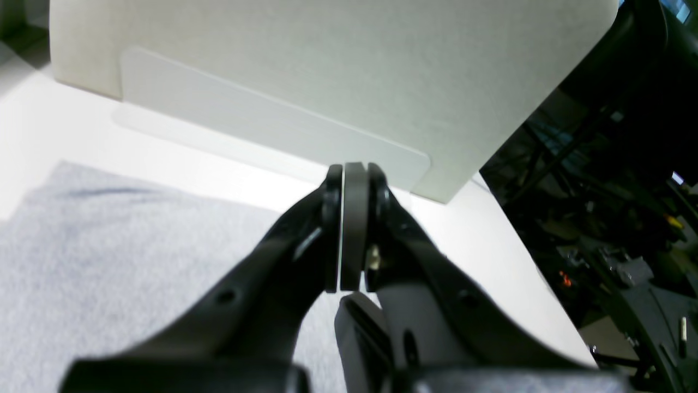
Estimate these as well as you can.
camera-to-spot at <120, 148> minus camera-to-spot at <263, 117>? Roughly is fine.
-9 cm

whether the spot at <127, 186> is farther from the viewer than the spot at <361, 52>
No

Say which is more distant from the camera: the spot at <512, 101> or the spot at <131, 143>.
The spot at <512, 101>

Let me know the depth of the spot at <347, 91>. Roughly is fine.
49 cm

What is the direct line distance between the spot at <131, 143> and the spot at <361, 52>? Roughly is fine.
37 cm

